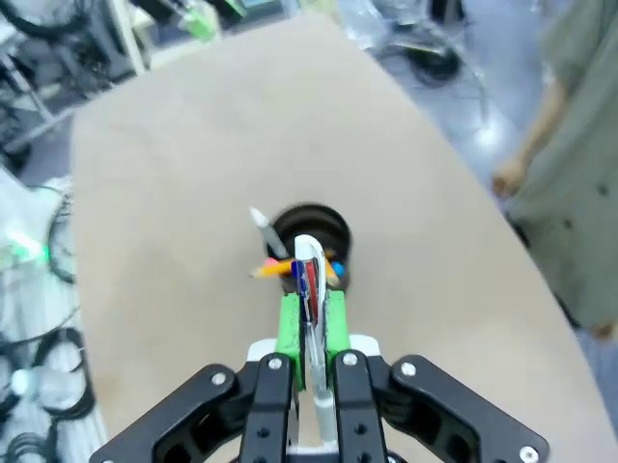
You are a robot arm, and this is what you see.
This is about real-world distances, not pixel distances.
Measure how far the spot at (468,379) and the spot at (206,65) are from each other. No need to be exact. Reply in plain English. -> About 0.68 m apart.
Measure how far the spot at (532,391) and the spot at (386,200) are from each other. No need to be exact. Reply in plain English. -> About 0.31 m apart.
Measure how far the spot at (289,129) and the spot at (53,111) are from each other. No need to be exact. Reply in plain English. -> About 2.45 m apart.
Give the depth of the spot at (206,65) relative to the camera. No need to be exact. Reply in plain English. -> 0.60 m or so.
